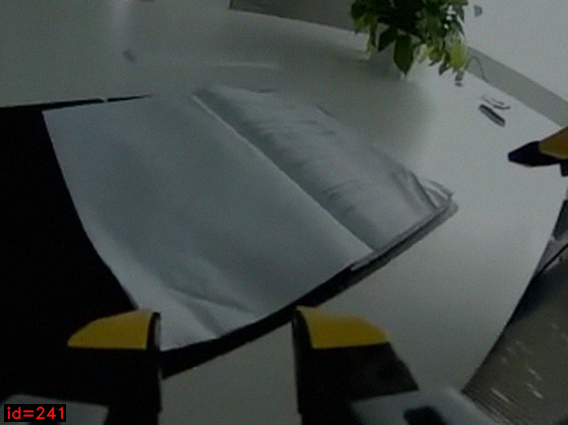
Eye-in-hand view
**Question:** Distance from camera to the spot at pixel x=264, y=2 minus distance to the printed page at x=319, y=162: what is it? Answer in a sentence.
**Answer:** The spot at pixel x=264, y=2 is more remote from the camera than the printed page at x=319, y=162 by 292.4 centimeters.

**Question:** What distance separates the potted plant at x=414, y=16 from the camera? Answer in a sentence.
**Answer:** From the viewpoint of this photo, the potted plant at x=414, y=16 is 81.3 centimeters away.

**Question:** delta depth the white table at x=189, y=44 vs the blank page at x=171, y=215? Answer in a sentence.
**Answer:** Taking the blank page at x=171, y=215 as the reference, the white table at x=189, y=44 is farther away by 38.6 centimeters.

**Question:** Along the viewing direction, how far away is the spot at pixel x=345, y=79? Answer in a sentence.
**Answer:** In camera coordinates, the spot at pixel x=345, y=79 has a depth of 73.8 centimeters.

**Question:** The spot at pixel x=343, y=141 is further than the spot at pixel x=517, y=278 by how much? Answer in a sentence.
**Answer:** The difference in camera distance, the spot at pixel x=343, y=141 minus the spot at pixel x=517, y=278, is 11.3 centimeters.

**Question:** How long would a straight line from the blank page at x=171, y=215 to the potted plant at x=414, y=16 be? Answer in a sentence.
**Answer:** Between the blank page at x=171, y=215 and the potted plant at x=414, y=16, the distance is 84.8 centimeters.

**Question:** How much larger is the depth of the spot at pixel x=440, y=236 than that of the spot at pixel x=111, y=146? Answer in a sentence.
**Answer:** The depth gap between the spot at pixel x=111, y=146 and the farther spot at pixel x=440, y=236 is 5.4 centimeters.

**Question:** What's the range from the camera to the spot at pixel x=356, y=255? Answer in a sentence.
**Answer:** The spot at pixel x=356, y=255 appears at a camera distance of 28.3 centimeters.

